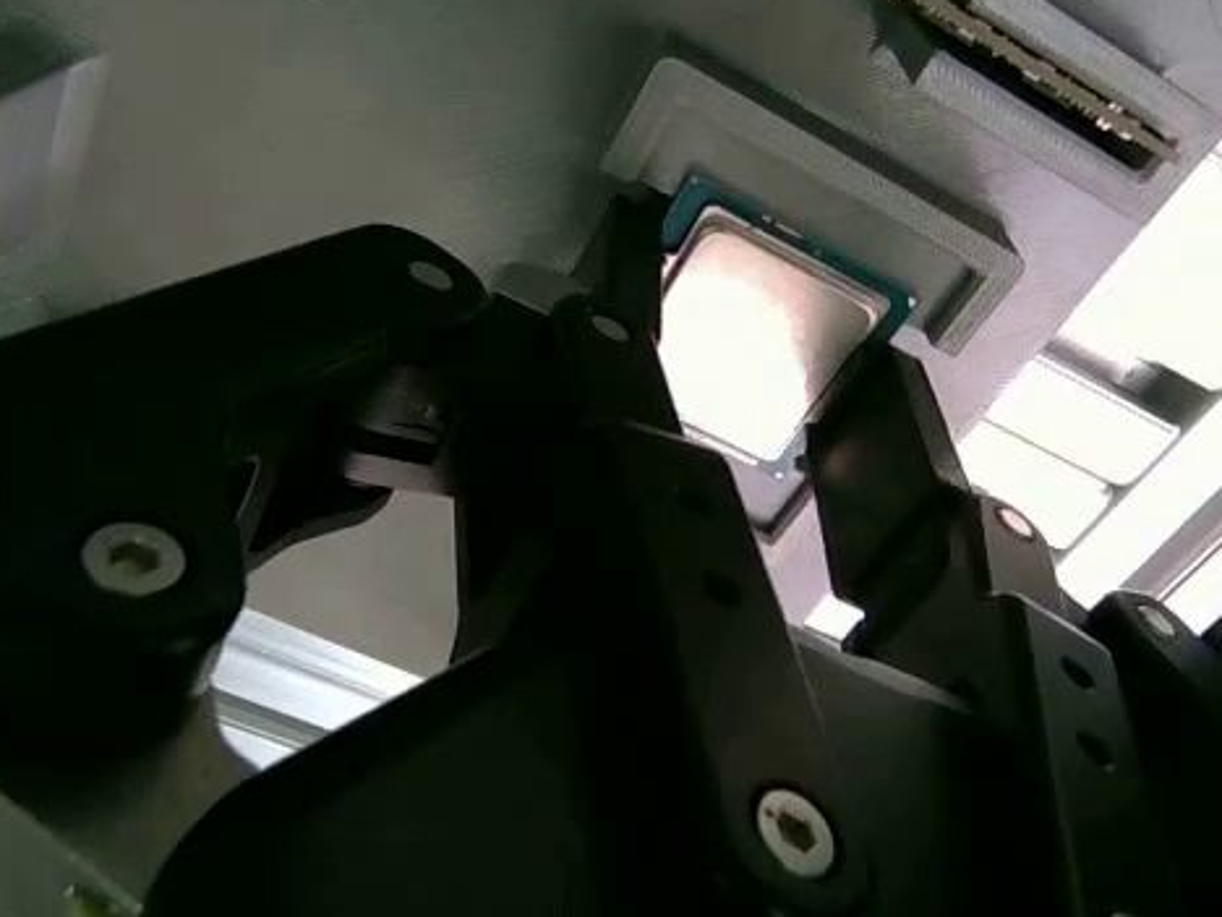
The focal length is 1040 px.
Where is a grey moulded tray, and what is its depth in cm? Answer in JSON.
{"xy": [698, 116], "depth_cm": 13.5}
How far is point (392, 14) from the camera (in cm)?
13.9
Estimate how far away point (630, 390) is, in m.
0.11
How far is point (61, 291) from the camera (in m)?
0.16
